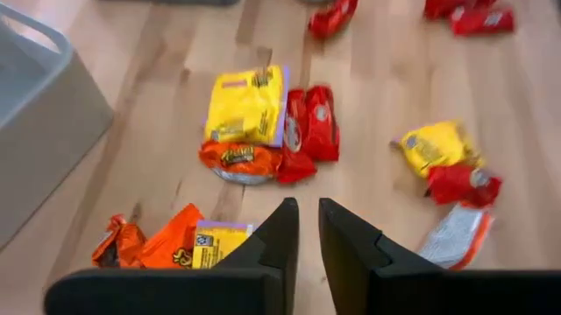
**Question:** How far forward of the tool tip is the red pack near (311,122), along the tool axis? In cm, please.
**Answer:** 15.4cm more.

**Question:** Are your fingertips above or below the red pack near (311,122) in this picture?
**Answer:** The fingertips appear below the red pack near (311,122) in the picture.

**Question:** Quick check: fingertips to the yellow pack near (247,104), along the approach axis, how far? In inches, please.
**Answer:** 6.2in forward.

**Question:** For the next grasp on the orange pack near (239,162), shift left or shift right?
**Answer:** For the orange pack near (239,162), it's left.

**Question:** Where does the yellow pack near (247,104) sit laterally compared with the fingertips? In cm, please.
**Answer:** 4.2cm left, roughly.

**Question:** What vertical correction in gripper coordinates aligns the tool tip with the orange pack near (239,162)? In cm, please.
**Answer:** It's 2.9cm down in the gripper's frame.

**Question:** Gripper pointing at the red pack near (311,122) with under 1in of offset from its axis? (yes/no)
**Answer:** Yes

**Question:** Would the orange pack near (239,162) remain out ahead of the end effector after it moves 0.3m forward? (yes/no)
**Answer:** No

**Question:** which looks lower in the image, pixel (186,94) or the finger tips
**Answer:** In the image, the finger tips appear lower than pixel (186,94).

